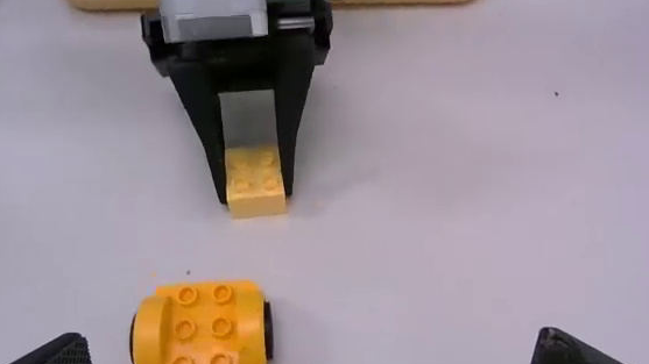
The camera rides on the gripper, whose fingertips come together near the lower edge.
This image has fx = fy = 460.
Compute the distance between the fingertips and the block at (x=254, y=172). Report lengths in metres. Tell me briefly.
0.172 metres away.
